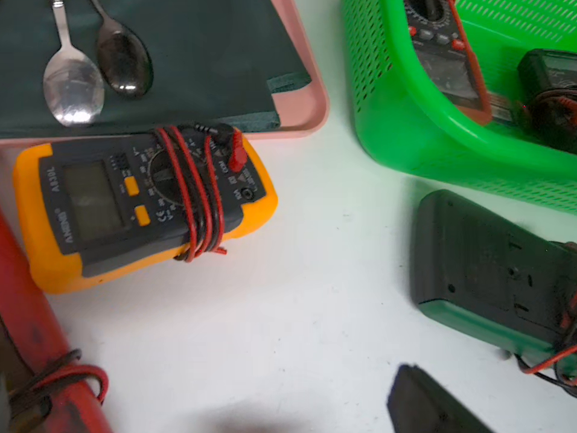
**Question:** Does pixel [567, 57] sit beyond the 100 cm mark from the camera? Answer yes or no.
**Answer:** No.

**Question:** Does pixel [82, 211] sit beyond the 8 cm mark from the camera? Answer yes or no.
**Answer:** Yes.

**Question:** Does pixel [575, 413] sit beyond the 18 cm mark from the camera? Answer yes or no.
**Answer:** Yes.

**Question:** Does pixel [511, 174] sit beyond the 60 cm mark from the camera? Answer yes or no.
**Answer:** No.

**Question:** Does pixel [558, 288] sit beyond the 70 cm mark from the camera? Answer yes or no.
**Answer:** No.

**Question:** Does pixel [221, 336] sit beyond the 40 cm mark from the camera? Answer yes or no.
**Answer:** No.

